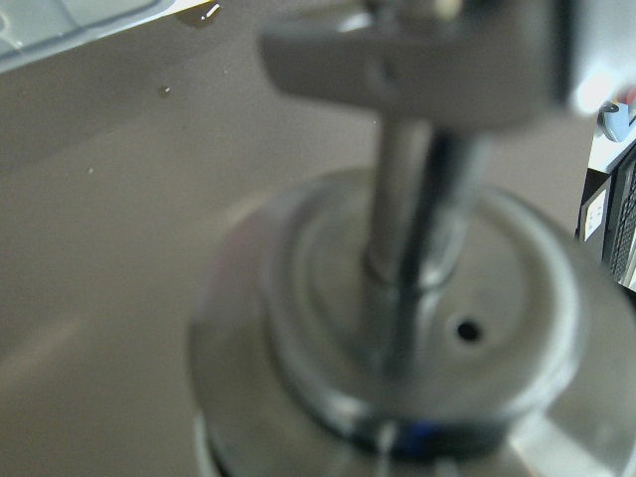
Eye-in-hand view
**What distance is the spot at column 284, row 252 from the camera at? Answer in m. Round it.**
0.13

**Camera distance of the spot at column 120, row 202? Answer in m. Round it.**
0.23

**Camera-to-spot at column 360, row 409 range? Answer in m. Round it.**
0.10

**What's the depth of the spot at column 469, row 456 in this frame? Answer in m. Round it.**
0.10

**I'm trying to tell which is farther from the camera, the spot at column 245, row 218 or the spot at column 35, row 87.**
spot at column 245, row 218

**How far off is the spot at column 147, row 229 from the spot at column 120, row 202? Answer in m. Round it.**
0.02

